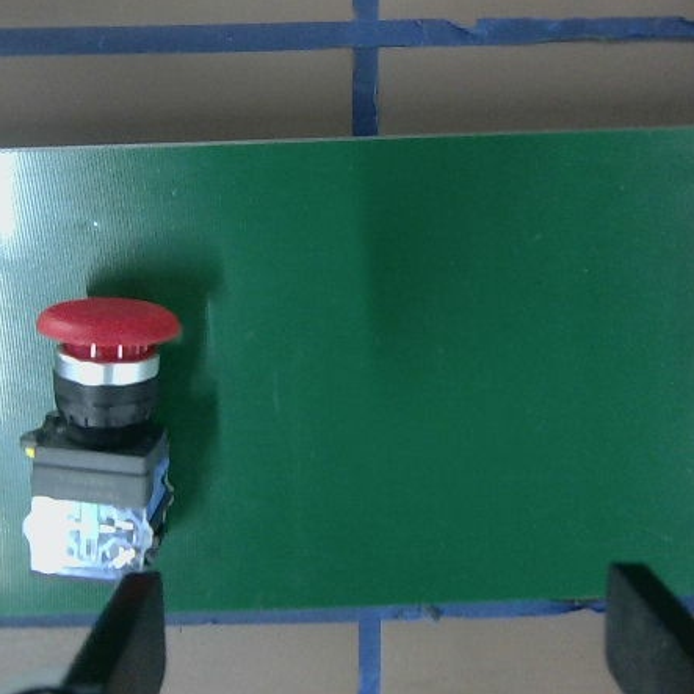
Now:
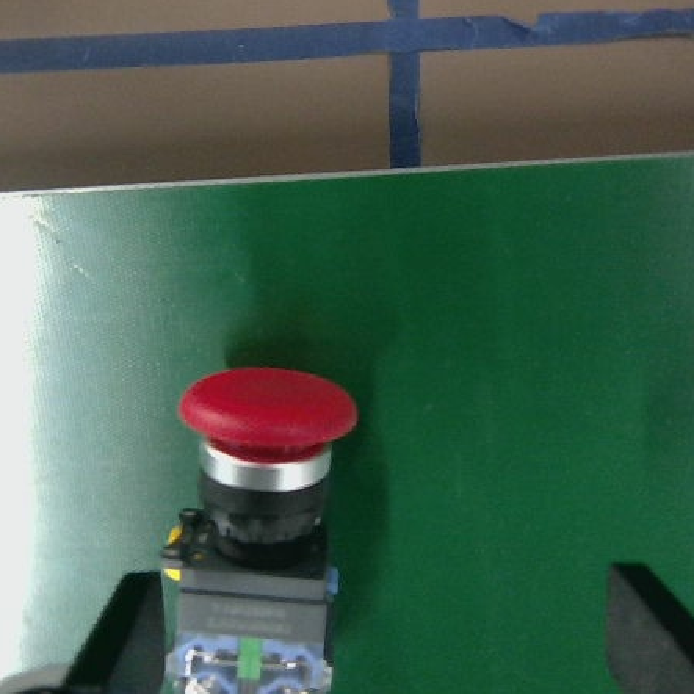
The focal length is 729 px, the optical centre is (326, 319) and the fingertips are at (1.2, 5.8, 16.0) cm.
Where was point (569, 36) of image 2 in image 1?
[502, 38]
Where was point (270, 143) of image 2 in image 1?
[251, 119]
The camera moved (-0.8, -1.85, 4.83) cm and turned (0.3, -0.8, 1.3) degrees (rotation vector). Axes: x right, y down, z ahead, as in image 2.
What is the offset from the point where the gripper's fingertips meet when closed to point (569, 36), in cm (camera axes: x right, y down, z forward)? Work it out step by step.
Match in image 1: (502, 38)
Lens distortion: small
Corrected for the turn = (502, 38) rotated by (-0.3, 0.8, -1.3) degrees = (506, 37)
Shift in x = 506 - 569 = -63 px
Pixels from centre = 506 - 326 = 180 px
Depth = (focal length * move right - pixels from centre * move ahead) / shift = (729 * (-0.8) - 180 * 4.83) / (-63) = (-583.2 - 869.4) / (-63) = -1452.6 / (-63) = 23.1 cm
Right of the camera = (x - centre x) * depth / focal length = (569 - 326) * 23.1 / 729 = 7.7 cm
Down from the camera = (y - centre y) * depth / focal length = (36 - 319) * 23.1 / 729 = -9.0 cm
From the fingertips = (right, down, depth) - fingertips = (7.7, -9.0, 23.1) - (1.2, 5.8, 16.0) = (6.5, -14.8, 7.1) cm
Between the fingers? no
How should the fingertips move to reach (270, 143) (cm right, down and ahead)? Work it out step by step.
Match in image 1: (251, 119)
Lens distortion: small
Corrected for the turn = (251, 119) rotated by (-0.3, 0.8, -1.3) degrees = (257, 125)
Shift in y = 125 - 143 = -18 px
Pixels from centre = 125 - 319 = -194 px
Depth = (focal length * move down - pixels from centre * move ahead) / shift = (729 * (-1.85) - (-194) * 4.83) / (-18) = (-1348.65 - (-937.02)) / (-18) = -411.63 / (-18) = 22.9 cm
Right of the camera = (x - centre x) * depth / focal length = (270 - 326) * 22.9 / 729 = -1.8 cm
Down from the camera = (y - centre y) * depth / focal length = (143 - 319) * 22.9 / 729 = -5.5 cm
From the fingertips = (right, down, depth) - fingertips = (-1.8, -5.5, 22.9) - (1.2, 5.8, 16.0) = (-3.0, -11.3, 6.9) cm
Between the fingers? no
